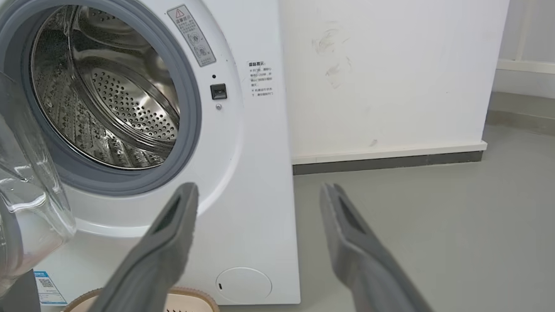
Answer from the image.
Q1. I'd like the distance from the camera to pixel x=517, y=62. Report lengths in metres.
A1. That's 1.474 metres.

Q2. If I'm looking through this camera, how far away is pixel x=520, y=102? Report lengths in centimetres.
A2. Depth: 148.3 centimetres.

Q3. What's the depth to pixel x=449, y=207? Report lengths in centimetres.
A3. Its depth is about 92.3 centimetres.

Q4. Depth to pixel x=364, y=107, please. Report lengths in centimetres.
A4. I'd estimate 105.2 centimetres.

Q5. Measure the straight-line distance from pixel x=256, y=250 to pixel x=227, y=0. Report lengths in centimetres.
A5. I'd say 40.5 centimetres.

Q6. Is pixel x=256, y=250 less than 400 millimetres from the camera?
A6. No.

